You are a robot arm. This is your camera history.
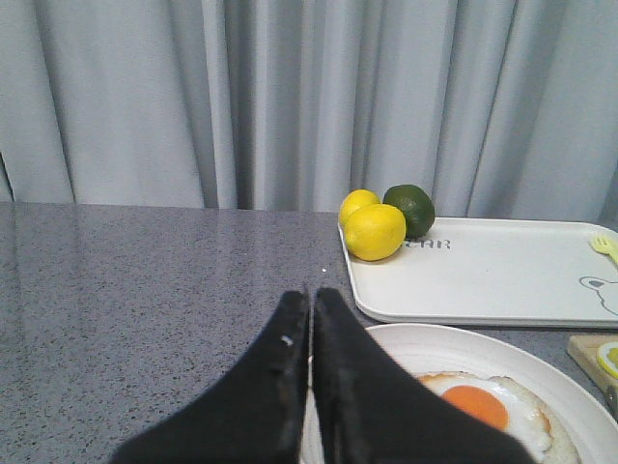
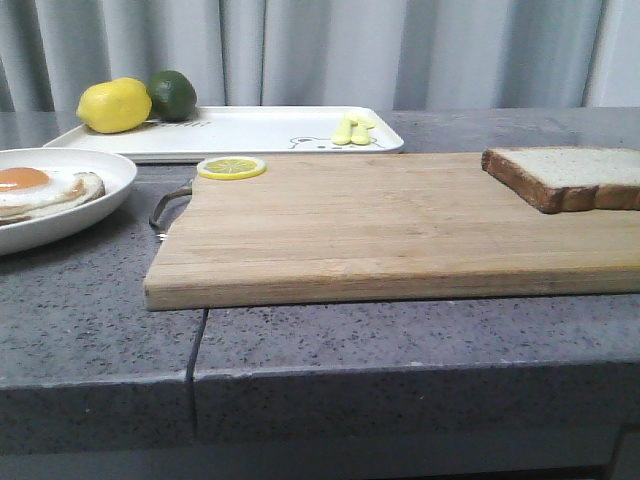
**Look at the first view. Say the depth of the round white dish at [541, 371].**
About 34.0 cm

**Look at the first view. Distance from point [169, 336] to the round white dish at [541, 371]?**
About 29.1 cm

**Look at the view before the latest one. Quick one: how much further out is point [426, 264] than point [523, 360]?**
About 20.1 cm

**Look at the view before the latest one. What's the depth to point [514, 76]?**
About 67.2 cm

